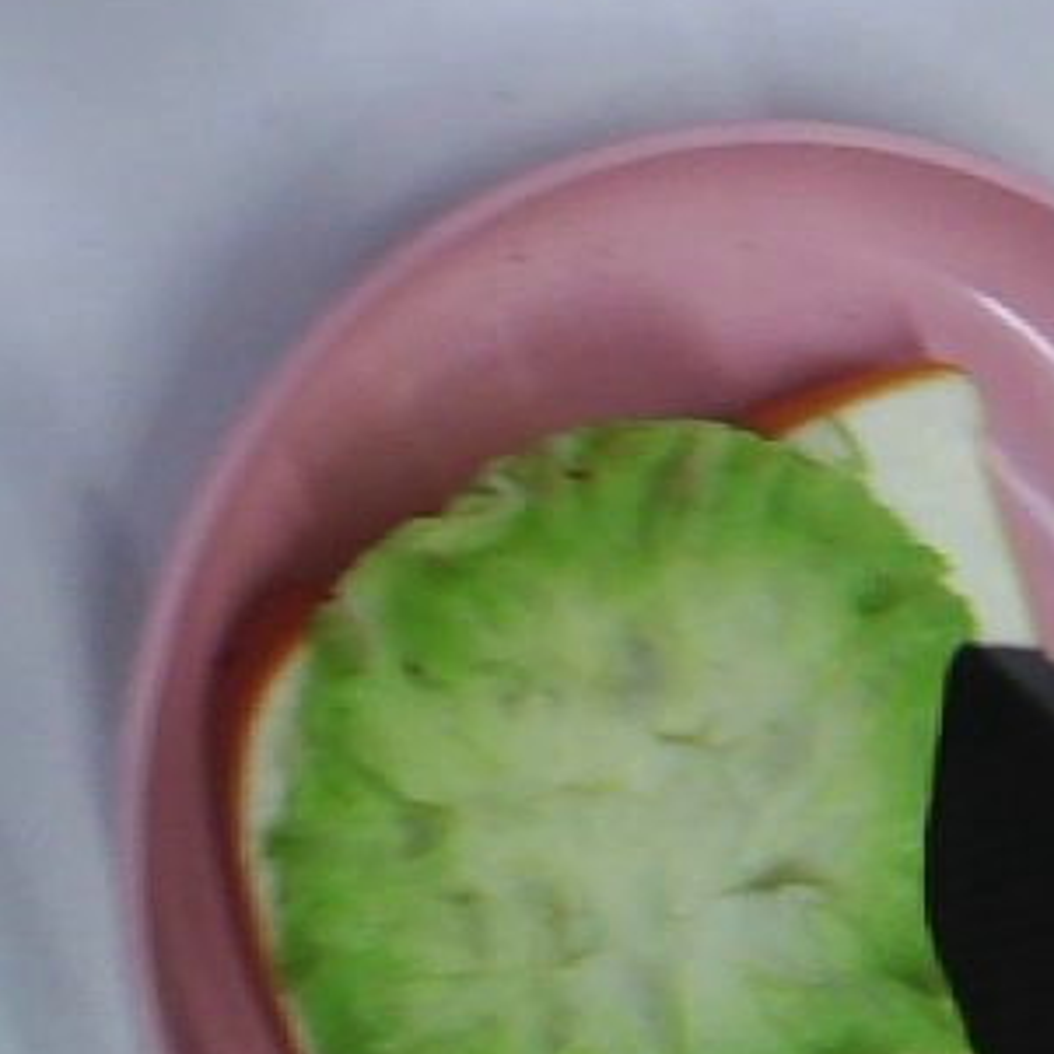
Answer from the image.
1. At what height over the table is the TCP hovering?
0.150 m
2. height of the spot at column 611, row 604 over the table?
0.032 m
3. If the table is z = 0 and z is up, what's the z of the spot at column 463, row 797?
0.032 m
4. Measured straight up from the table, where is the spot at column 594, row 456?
0.033 m
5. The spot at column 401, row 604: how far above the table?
0.033 m
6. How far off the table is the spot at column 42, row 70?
0.000 m
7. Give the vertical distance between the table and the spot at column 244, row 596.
0.016 m
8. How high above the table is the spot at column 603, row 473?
0.033 m
